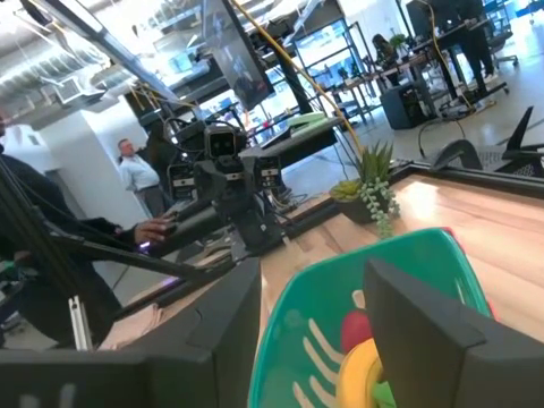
Operator: Find the depth of point (375, 40). Use mm. Answer in a sentence.
Robot: Point (375, 40) has a depth from the camera of 4675 mm.
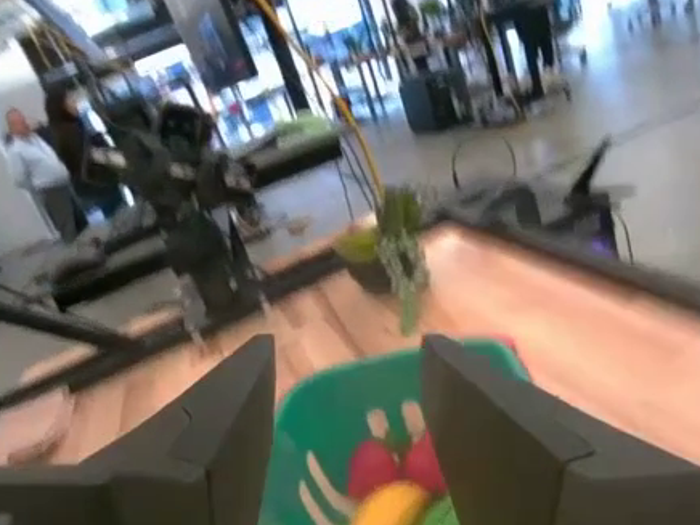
Operator: Find the depth of point (660, 188). Use mm. Answer in a sentence.
Robot: Point (660, 188) has a depth from the camera of 2618 mm.
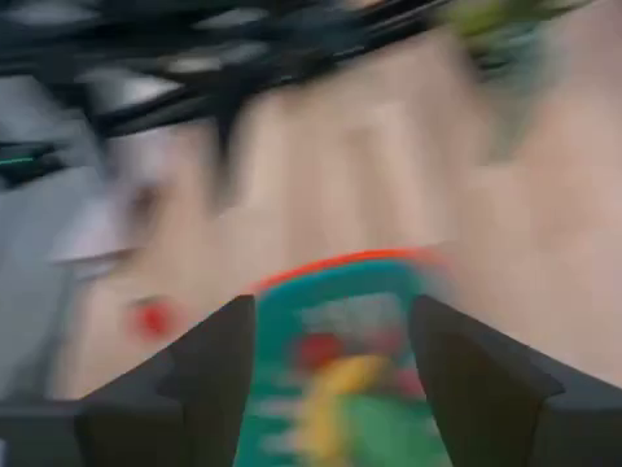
Operator: Find the depth of point (388, 371). Use mm. Answer in a sentence.
Robot: Point (388, 371) has a depth from the camera of 329 mm.
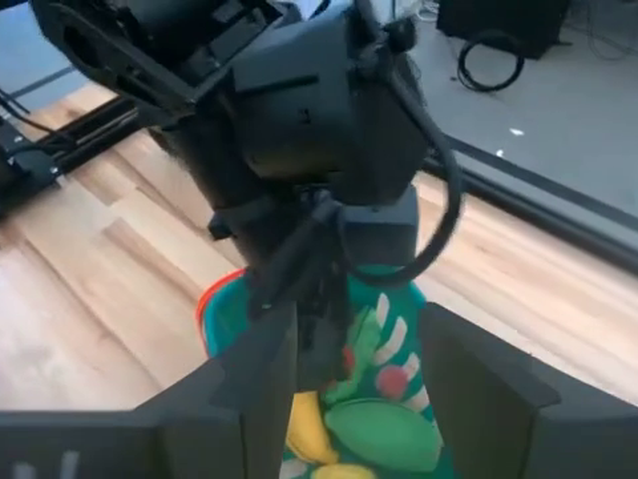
Operator: Find the depth of point (60, 387). Use mm. Answer in a sentence.
Robot: Point (60, 387) has a depth from the camera of 405 mm.
